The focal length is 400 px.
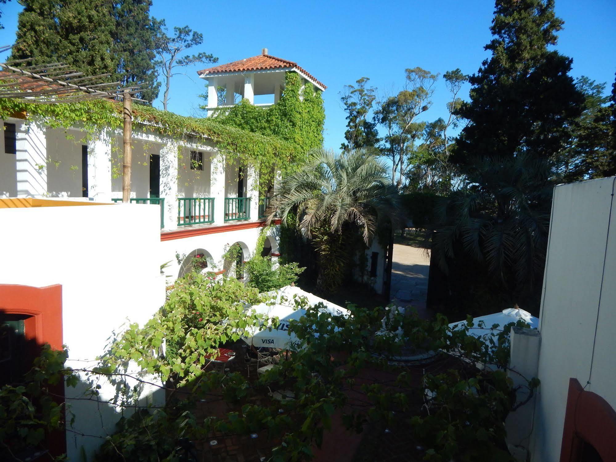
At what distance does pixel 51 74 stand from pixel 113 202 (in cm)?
234

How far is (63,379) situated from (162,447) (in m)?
1.43

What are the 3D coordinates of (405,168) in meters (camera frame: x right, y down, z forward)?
(8.70, -5.58, 35.44)

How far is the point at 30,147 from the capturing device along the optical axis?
26.5 ft

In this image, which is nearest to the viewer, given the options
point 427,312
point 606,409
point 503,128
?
point 606,409

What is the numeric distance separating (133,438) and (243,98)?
1428 centimetres

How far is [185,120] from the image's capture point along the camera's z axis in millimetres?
10711

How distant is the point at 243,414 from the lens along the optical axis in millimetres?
3715

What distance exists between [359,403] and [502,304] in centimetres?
656

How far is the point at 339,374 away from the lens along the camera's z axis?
352cm

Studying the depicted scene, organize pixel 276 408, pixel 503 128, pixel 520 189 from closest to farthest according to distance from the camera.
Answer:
pixel 276 408
pixel 520 189
pixel 503 128

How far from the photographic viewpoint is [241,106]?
1628 cm

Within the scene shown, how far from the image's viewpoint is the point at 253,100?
1644 centimetres

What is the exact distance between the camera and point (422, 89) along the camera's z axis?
33.7m

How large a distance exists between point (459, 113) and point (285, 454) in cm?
1795

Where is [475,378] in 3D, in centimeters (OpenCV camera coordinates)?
(140, 123, 334)

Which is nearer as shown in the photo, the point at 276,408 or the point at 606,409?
the point at 606,409

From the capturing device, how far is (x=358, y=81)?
114 feet

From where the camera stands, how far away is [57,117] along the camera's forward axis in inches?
324

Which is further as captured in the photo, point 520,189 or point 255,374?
point 520,189

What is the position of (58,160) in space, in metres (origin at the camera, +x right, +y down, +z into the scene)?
(-7.00, -1.99, 11.18)

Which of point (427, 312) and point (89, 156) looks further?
point (427, 312)

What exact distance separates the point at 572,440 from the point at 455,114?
17.8 metres
